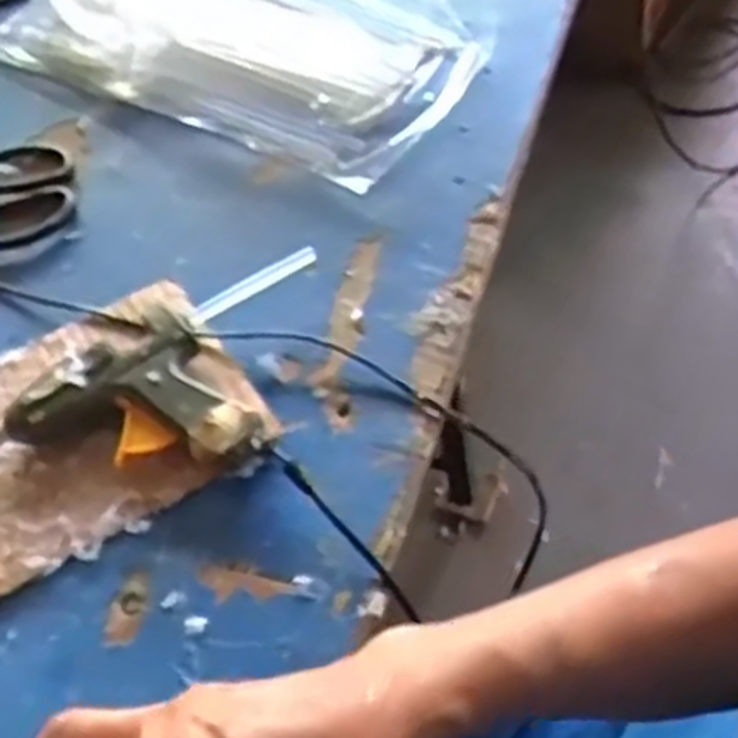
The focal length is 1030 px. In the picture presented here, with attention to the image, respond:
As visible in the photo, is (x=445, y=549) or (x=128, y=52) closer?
(x=128, y=52)

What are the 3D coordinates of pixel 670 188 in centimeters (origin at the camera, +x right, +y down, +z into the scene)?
(43.4, -25.9, 147.5)

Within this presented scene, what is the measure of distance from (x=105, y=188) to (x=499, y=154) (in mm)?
263

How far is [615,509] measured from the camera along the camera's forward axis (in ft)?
4.114

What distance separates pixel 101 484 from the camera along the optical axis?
1.822 feet

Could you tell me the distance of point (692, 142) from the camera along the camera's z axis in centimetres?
151.7

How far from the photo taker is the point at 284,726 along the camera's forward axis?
33.6 centimetres

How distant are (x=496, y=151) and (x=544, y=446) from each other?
637mm

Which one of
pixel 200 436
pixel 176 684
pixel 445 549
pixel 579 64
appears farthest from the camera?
pixel 579 64

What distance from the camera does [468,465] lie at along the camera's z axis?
125.9 centimetres

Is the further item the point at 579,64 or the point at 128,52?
the point at 579,64

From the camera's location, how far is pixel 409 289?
613 millimetres

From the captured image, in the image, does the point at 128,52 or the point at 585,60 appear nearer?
the point at 128,52

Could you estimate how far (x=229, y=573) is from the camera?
515 millimetres

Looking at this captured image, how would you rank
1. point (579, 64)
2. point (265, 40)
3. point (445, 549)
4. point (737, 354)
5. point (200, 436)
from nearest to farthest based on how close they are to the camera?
point (200, 436), point (265, 40), point (445, 549), point (737, 354), point (579, 64)

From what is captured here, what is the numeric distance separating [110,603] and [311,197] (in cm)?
29.2

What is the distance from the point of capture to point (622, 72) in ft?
5.101

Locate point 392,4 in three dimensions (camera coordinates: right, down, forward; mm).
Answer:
(17, -270, 766)

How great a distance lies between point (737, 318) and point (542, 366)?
32.4 cm

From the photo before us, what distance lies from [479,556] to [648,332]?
0.383 meters

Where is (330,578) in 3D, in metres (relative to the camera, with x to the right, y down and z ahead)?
(-0.019, 0.103, 0.506)

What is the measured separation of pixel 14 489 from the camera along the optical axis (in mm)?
559

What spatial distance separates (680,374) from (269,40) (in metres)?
0.828
